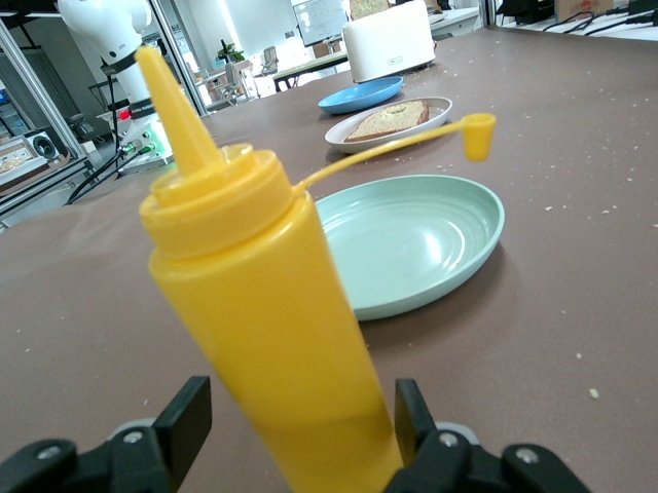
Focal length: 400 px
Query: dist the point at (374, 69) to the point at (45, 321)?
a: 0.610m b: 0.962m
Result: b: 0.962m
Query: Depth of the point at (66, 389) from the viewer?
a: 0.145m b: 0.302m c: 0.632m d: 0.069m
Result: b: 0.302m
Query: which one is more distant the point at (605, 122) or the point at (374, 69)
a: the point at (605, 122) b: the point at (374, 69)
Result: b: the point at (374, 69)
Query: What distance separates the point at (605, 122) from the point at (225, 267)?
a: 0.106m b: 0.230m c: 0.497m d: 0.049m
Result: c: 0.497m
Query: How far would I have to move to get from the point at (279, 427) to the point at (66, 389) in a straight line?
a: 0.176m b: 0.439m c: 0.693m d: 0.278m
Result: d: 0.278m
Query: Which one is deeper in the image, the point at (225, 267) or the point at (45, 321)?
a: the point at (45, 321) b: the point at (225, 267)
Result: a: the point at (45, 321)
